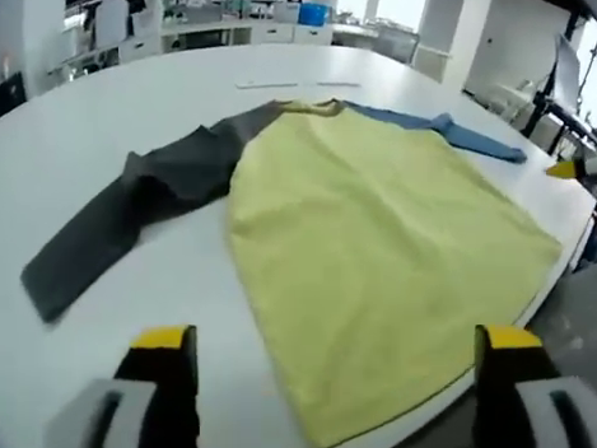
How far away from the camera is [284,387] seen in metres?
0.141

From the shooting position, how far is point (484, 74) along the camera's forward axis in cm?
355.0

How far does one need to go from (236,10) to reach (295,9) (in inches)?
131.69

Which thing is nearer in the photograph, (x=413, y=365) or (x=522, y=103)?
(x=413, y=365)

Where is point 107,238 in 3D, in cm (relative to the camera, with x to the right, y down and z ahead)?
(-17.9, 1.5, 20.3)

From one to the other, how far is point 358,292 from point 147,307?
0.520 feet

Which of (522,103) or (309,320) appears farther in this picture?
(522,103)

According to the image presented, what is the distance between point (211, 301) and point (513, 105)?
265.3 centimetres

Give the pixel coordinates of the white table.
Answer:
(80,121)

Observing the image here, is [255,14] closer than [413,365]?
No

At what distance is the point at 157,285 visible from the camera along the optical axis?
0.182 m

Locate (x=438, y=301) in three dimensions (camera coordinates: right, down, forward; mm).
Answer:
(110, 63, 187)

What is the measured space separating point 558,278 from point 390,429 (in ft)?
0.890

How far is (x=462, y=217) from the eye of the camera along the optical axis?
26.0cm

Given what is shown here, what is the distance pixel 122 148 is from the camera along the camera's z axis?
0.312 metres

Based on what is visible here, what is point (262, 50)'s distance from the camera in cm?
81.4

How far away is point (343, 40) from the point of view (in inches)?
110.30

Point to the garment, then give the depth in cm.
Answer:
(386,236), 23.2 cm

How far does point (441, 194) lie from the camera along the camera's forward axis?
286mm
